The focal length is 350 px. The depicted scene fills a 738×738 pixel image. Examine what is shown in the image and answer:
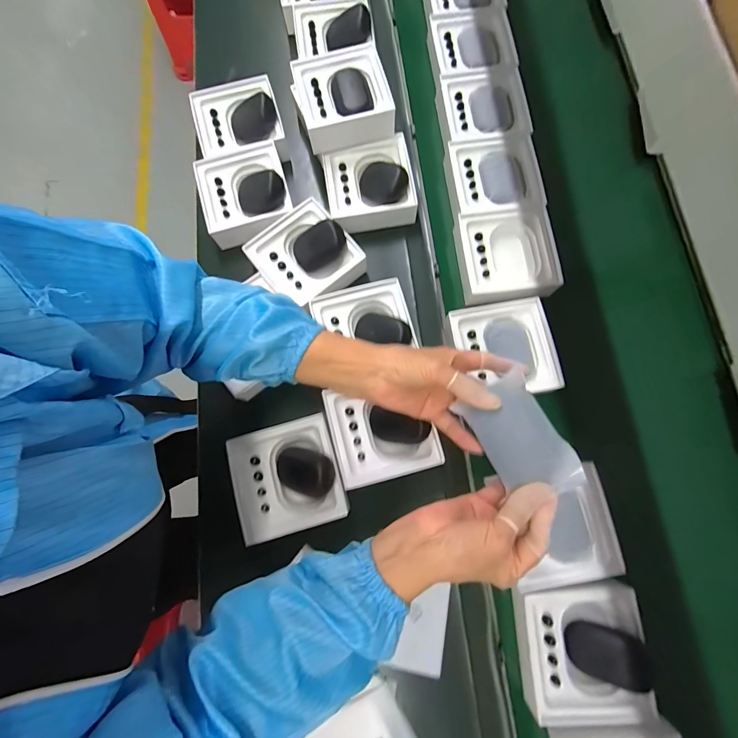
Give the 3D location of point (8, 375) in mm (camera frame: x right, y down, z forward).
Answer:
(-148, 3, 144)

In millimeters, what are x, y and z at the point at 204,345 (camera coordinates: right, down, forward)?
(-150, -22, 322)

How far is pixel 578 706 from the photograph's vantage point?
41.0 cm

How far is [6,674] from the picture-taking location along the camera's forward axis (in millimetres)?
166

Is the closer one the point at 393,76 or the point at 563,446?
the point at 563,446

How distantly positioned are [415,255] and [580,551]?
479 millimetres

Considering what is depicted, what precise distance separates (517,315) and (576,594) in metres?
0.366

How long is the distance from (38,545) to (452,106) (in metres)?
0.759

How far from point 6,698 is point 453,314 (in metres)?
0.508

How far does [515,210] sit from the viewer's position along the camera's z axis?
0.547 metres

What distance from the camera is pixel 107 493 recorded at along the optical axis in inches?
8.72

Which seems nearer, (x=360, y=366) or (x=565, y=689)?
(x=360, y=366)

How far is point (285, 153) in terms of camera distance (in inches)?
24.26

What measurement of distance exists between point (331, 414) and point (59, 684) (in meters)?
0.336

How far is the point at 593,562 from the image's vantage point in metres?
0.445

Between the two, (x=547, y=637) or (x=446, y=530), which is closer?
(x=446, y=530)

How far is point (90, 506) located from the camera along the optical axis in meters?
0.210

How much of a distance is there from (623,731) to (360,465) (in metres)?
0.415

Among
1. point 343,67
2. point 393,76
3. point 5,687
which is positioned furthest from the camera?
point 393,76

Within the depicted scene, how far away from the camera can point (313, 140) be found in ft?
1.750

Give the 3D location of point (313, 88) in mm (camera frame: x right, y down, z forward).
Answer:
(-86, -441, 554)

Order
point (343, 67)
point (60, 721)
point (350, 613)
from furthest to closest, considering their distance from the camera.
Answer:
point (343, 67), point (350, 613), point (60, 721)

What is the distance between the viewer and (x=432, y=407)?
0.357m
